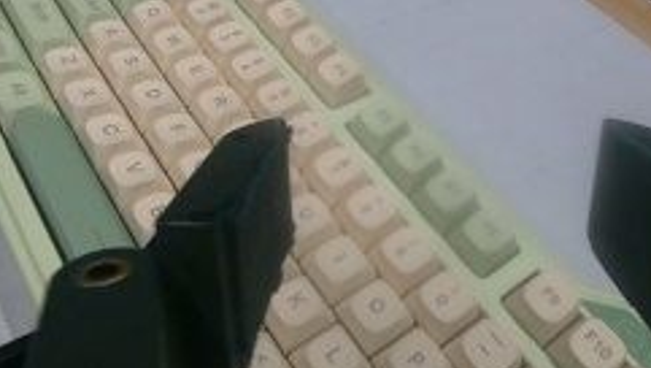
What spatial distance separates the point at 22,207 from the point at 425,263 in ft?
0.41

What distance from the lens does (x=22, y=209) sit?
19.1 centimetres

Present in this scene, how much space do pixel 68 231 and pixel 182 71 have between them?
0.07 metres

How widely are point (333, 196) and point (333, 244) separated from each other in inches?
0.75

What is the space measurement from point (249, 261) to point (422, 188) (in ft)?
0.42

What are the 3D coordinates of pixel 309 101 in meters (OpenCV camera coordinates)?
(-0.006, -0.032, 0.227)

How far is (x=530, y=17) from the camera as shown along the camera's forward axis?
0.34 metres

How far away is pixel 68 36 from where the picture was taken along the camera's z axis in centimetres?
23.0

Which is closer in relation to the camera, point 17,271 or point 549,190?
point 17,271

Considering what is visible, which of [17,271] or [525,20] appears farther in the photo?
[525,20]

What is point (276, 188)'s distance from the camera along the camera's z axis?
0.310ft

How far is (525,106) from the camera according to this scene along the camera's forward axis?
0.29 meters

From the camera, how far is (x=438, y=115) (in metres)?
0.28

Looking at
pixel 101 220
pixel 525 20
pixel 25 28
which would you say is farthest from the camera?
pixel 525 20

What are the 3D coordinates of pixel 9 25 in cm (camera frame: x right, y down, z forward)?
(-11.8, -6.0, 23.3)

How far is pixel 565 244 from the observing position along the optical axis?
23.9 centimetres

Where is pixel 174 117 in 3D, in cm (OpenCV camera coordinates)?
(-5.1, -2.3, 20.9)

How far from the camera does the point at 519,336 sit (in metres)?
0.17

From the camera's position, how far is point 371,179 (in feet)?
0.67

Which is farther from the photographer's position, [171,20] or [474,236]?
[171,20]

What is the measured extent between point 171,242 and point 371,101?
0.16 metres

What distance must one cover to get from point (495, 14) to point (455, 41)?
0.04 metres

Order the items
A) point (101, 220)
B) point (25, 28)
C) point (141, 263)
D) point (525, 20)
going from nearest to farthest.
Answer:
1. point (141, 263)
2. point (101, 220)
3. point (25, 28)
4. point (525, 20)
